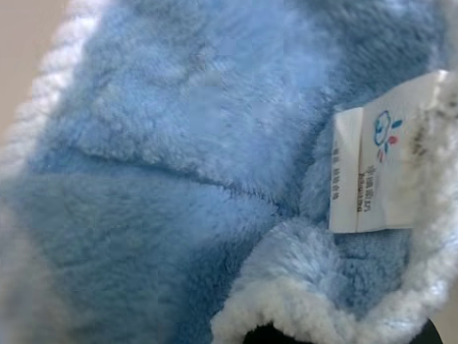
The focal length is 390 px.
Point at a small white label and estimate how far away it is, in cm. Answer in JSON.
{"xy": [377, 158], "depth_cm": 7.6}
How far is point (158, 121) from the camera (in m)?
0.095
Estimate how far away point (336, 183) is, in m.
0.086
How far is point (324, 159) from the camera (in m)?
0.095
